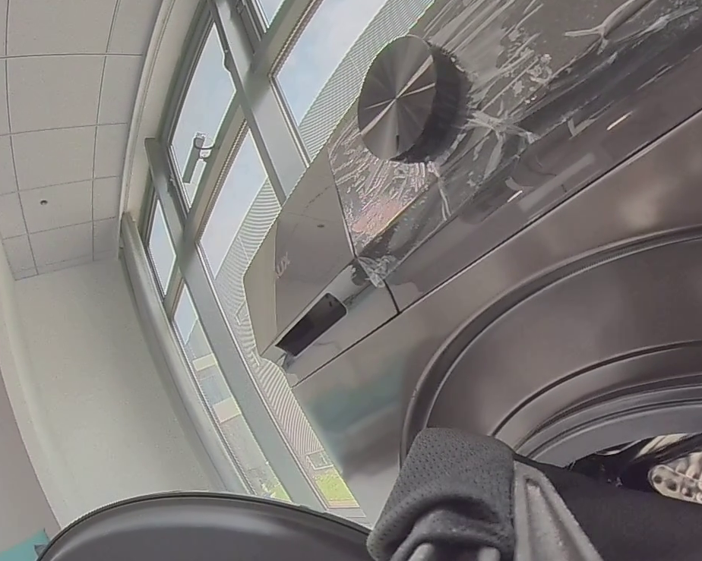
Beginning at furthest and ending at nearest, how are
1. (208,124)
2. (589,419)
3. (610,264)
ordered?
1. (208,124)
2. (589,419)
3. (610,264)

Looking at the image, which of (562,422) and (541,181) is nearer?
(541,181)

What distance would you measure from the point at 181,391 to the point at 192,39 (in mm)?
2597

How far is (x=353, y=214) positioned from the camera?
225 millimetres

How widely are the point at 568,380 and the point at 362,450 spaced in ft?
0.646

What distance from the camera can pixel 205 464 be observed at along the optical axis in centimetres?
321.6

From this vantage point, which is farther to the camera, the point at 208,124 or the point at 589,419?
the point at 208,124

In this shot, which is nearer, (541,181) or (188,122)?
(541,181)

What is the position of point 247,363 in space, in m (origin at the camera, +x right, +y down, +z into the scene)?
(-0.698, 0.539, 2.690)

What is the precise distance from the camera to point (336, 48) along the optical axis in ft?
4.531

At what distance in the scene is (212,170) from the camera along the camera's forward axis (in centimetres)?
226.6

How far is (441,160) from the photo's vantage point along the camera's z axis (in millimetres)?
164

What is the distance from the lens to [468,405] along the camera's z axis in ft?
0.716

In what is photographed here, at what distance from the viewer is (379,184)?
20.3 centimetres

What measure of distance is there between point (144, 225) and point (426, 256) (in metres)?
3.955

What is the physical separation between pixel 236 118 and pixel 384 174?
193.8cm

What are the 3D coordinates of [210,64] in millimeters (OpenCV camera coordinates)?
(-847, -1162, 2082)

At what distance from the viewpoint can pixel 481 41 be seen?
0.456ft

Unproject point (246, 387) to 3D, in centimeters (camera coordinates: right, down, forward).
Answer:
(-70.7, 69.4, 266.3)

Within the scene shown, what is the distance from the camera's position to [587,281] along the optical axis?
13.7 cm

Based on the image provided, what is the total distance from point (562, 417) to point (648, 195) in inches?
4.55

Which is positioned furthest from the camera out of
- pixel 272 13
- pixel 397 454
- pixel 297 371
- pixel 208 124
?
pixel 208 124

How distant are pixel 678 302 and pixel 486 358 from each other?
0.339 feet
